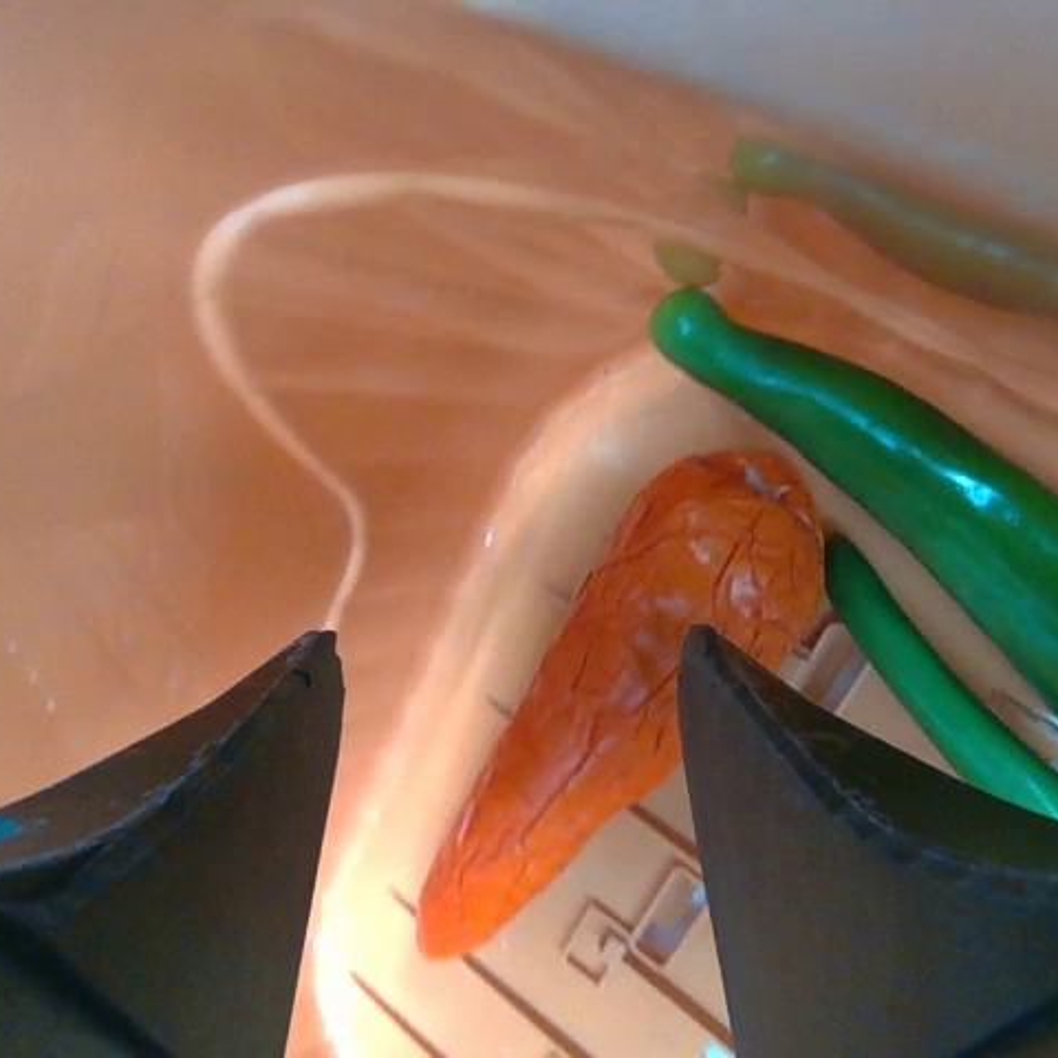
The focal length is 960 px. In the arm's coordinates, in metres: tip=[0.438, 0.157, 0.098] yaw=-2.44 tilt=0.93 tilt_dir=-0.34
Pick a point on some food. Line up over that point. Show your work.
Food: pixel (713, 552)
Where the gripper would land: (607, 617)
Gap right in the picture ~ 0.019 m
Gap up in the picture ~ 0.014 m
Picture right, in the arm's axes = (cos(yaw), sin(yaw)) = (cos(-2.44), sin(-2.44)) = (-0.764, -0.645)
Picture up, in the arm's axes = (-sin(yaw), cos(yaw)) = (0.645, -0.764)
Move = gap right * picture right + gap up * picture up = 0.019 * (-0.764, -0.645) + 0.014 * (0.645, -0.764) = (-0.005, -0.023) m
Target = tip + move = (0.438, 0.157) + (-0.005, -0.023) = (0.433, 0.134) m
Length of the move = sqrt((-0.005)**2 + (-0.023)**2) = 0.024 m
Lined up to begin with (within 0.02 m)? 0.024 >= 0.02, so no
